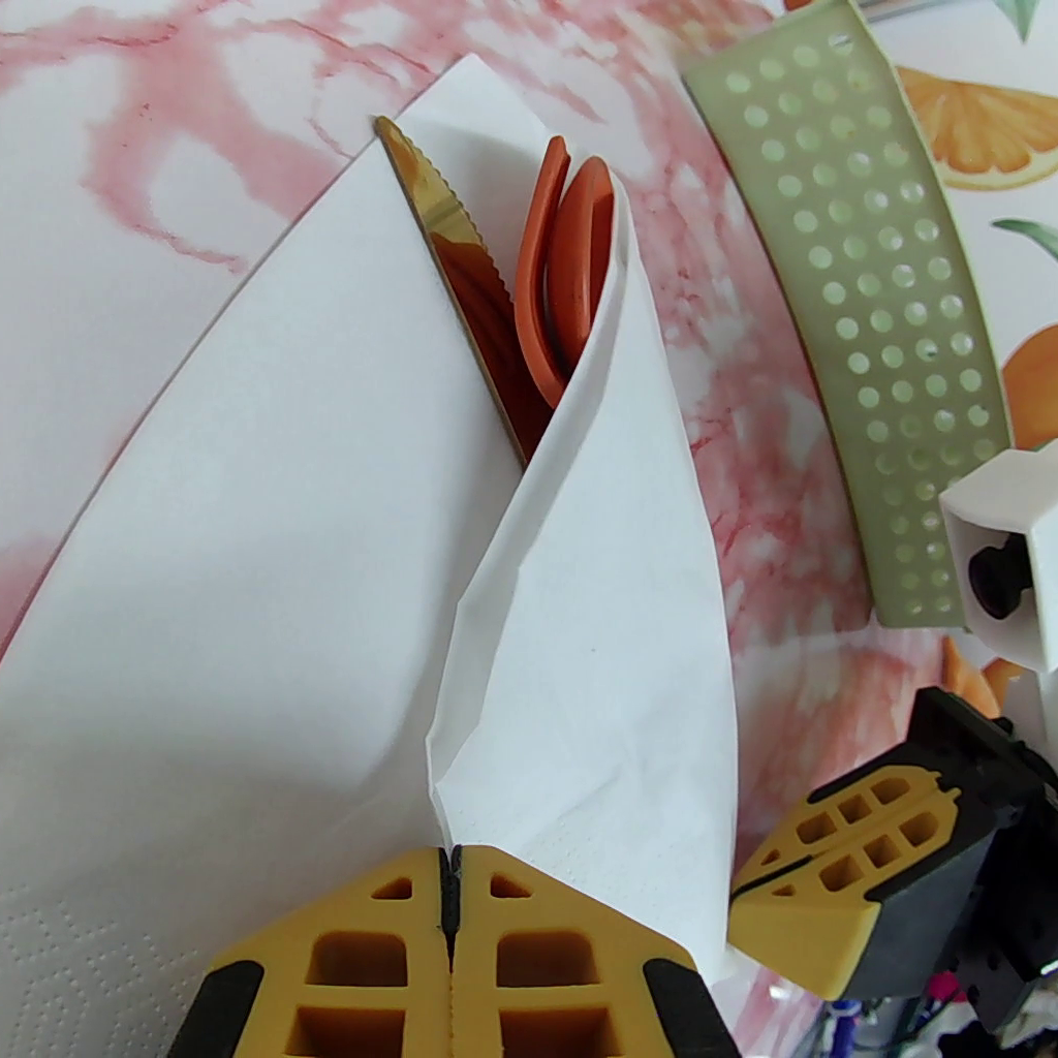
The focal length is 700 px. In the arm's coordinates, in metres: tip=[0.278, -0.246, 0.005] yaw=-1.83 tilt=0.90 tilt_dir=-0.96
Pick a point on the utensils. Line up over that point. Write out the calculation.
Utensils: pixel (564, 271)
Going straight down, the gripper lands at: (396, 847)
Gap right in the picture ≈ 0.021 m
Gap up in the picture ≈ 0.090 m
Picture right, in the arm's axes = (cos(yaw), sin(yaw)) = (cos(-1.83), sin(-1.83)) = (-0.256, -0.967)
Picture up, in the arm's axes = (-sin(yaw), cos(yaw)) = (0.967, -0.256)
Move = gap right * picture right + gap up * picture up = 0.021 * (-0.256, -0.967) + 0.090 * (0.967, -0.256) = (0.082, -0.043) m
New position = tip + move = (0.278, -0.246) + (0.082, -0.043) = (0.360, -0.289) m
Distance to move = sqrt(0.082^2 + (-0.043)^2) = 0.093 m
Lined up before the move (within 0.02 m)? 0.093 >= 0.02, so no
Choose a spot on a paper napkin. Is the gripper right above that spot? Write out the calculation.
Paper napkin: pixel (216, 619)
Going straight down, the gripper lands at: (396, 847)
Gap right in the picture ≈ -0.028 m
Gap up in the picture ≈ 0.033 m
Picture right, in the arm's axes = (cos(yaw), sin(yaw)) = (cos(-1.83), sin(-1.83)) = (-0.256, -0.967)
Picture up, in the arm's axes = (-sin(yaw), cos(yaw)) = (0.967, -0.256)
Move = gap right * picture right + gap up * picture up = -0.028 * (-0.256, -0.967) + 0.033 * (0.967, -0.256) = (0.039, 0.019) m
New position = tip + move = (0.278, -0.246) + (0.039, 0.019) = (0.317, -0.227) m
Distance to move = sqrt(0.039^2 + 0.019^2) = 0.043 m
Lined up (within 0.02 m)? 0.043 >= 0.02, so no
